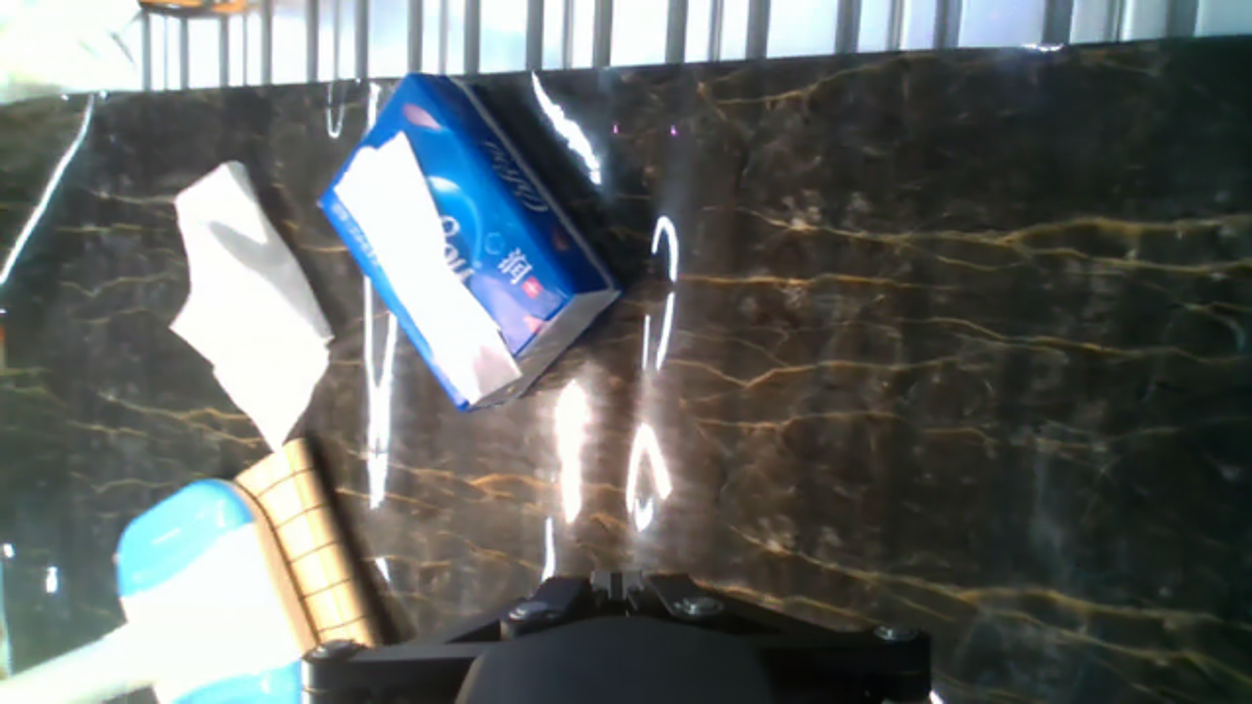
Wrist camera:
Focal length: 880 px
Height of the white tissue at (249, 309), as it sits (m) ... 0.032
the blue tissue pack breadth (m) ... 0.097
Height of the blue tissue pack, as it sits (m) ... 0.049
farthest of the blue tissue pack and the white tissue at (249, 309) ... white tissue
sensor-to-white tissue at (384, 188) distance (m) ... 0.434
